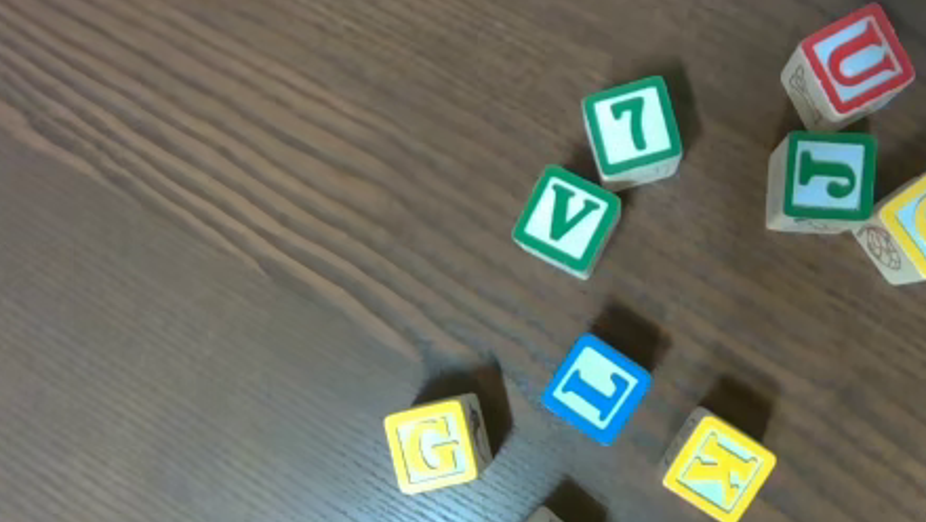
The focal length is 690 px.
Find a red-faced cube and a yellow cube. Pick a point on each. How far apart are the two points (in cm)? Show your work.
Red-faced cube: pixel (847, 70), depth ≈ 23.4 cm
Yellow cube: pixel (716, 462), depth ≈ 24.2 cm
Gap across the image ≈ 14.2 cm
Depth gap = 24.2 − 23.4 = 0.8 cm
Total distance = √(gap across the image² + depth gap²) = √(14.2² + 0.8²) = 14.2 cm
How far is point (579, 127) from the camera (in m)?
0.274
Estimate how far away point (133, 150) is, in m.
0.292
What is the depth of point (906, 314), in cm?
26.3
